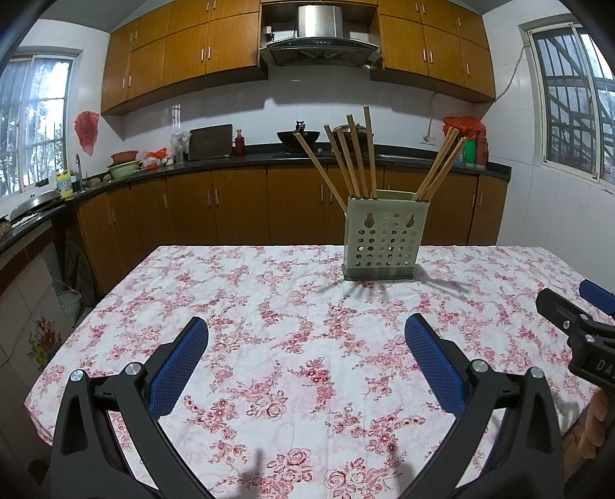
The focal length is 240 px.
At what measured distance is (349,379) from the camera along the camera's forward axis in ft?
0.723

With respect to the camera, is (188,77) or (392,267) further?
(188,77)

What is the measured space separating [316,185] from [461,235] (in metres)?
1.220

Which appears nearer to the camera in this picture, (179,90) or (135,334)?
(135,334)

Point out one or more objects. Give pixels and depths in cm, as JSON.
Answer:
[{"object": "pale green perforated utensil holder", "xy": [382, 238], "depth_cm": 36.7}, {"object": "floral tablecloth", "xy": [269, 307], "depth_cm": 33.4}, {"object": "dark counter", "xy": [215, 165], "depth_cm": 142.6}]

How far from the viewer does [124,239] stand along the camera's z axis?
1.434 m

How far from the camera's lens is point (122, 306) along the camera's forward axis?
303 millimetres

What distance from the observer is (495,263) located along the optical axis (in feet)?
1.462

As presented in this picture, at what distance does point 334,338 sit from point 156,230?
1822 mm

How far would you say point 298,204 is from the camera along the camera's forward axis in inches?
60.30

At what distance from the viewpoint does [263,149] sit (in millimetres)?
1898

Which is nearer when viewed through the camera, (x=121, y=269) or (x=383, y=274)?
(x=383, y=274)

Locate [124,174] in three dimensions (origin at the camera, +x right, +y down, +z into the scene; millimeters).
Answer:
(-1689, -697, 1633)

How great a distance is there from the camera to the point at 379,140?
1.853m

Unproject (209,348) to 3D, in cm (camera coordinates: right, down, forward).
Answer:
(-11.8, 12.1, 25.4)

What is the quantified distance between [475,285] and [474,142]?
1.969 meters

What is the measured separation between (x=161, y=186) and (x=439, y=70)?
2333mm

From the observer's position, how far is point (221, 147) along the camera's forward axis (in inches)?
72.19
